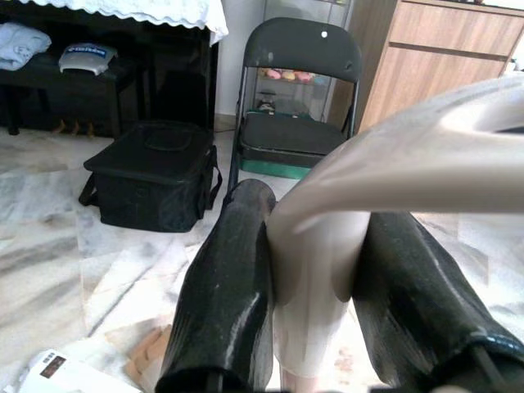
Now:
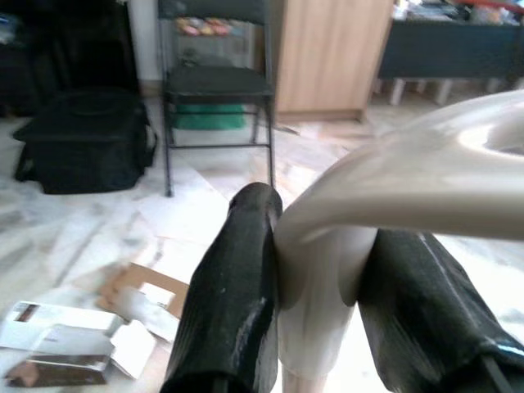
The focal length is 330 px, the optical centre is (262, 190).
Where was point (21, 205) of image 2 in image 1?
[78, 232]
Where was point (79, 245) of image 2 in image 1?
[121, 289]
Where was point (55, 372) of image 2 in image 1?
out of view
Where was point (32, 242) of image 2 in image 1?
[78, 276]
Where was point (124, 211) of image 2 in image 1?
[173, 257]
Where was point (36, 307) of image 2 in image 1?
[62, 361]
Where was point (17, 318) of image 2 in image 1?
[42, 372]
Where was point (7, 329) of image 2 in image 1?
[28, 383]
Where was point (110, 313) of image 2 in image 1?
[136, 388]
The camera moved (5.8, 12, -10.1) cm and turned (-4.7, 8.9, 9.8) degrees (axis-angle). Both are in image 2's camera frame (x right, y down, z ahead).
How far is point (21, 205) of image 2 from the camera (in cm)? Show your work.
In image 1: (78, 232)
Lens distortion: small
Corrected for the turn = (78, 232) rotated by (4.7, -8.9, -9.8) degrees = (16, 246)
Shift in y = 246 − 205 = 41 px
Pixels from centre = 246 − 190 = 56 px
Depth = (focal length × move down − pixels from centre × move ahead) / shift = (330 × 12 − 56 × (-10.1)) / 41 = (3960 − (-565.6)) / 41 = 4525.6 / 41 = 110.4 cm
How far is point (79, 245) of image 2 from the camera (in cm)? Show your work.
In image 1: (121, 289)
Lens distortion: small
Corrected for the turn = (121, 289) rotated by (4.7, -8.9, -9.8) degrees = (79, 295)
Shift in y = 295 − 245 = 50 px
Pixels from centre = 295 − 190 = 105 px
Depth = (focal length × move down − pixels from centre × move ahead) / shift = (330 × 12 − 105 × (-10.1)) / 50 = (3960 − (-1060.5)) / 50 = 5020.5 / 50 = 100.4 cm
